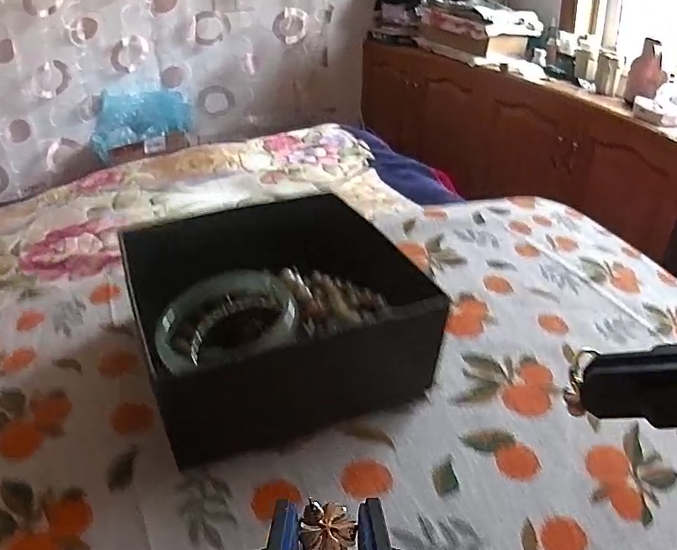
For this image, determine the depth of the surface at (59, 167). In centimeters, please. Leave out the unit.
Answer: 178.6
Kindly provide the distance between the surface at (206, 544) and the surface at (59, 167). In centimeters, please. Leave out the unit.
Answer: 198.9
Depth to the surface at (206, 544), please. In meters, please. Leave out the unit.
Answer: 0.172
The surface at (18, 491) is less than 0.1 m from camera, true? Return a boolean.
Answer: False
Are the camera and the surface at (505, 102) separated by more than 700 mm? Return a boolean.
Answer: True
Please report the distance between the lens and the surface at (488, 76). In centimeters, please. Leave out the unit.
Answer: 162.2
